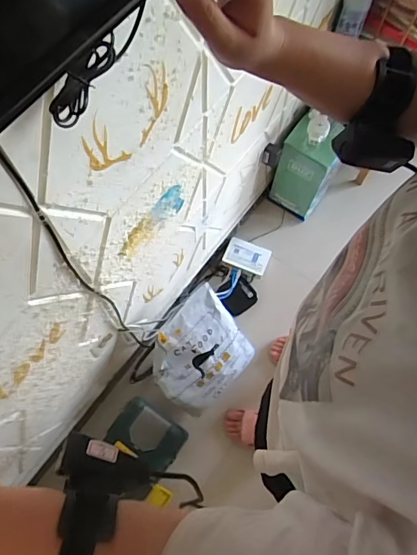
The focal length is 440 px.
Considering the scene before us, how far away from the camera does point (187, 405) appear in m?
1.221

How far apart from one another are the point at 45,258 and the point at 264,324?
108.4 cm

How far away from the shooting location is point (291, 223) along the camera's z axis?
1536 millimetres

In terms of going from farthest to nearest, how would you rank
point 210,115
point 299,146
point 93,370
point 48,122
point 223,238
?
point 223,238
point 299,146
point 93,370
point 210,115
point 48,122

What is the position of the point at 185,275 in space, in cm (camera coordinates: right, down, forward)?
(-6.8, -0.6, 131.9)

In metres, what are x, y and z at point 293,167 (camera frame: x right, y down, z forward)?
(0.251, -0.327, 1.309)

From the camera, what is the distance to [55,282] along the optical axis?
0.697 m

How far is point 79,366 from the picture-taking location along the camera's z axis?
1.029m

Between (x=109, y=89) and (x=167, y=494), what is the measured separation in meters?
1.022

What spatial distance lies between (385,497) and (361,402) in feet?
0.207

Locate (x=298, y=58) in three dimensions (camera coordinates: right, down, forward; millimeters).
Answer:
(71, -173, 349)

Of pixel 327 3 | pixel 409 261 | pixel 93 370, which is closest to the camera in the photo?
pixel 409 261

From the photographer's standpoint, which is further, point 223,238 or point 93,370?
point 223,238

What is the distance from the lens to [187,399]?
1.218 meters

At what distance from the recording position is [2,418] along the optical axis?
2.723 ft

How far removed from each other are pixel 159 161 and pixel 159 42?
0.219m

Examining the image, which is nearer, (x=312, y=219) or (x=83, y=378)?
(x=83, y=378)

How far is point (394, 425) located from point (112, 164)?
515 millimetres

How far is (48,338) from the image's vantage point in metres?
0.794

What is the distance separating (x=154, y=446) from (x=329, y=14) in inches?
44.30

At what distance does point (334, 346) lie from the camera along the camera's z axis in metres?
0.313

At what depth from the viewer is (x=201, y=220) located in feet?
3.704

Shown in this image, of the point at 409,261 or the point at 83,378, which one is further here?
the point at 83,378
